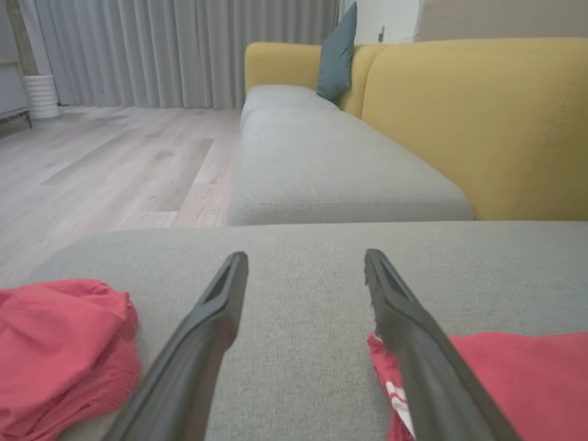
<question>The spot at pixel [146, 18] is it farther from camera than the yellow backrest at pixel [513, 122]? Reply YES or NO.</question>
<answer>YES</answer>
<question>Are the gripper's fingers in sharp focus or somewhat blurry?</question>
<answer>Somewhat blurry</answer>
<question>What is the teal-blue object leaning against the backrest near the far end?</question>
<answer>It is a cushion.</answer>
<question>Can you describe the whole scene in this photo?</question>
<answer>A gripper with two dark fingers is held over a grey sofa seat, with red fabric lying on the left and right. Beyond it, the sofa stretches back along a yellow backrest with a cushion on it. A pale wood-look floor and long grey curtains are in the background.</answer>
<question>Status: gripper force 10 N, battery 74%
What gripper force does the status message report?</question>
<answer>10 N</answer>
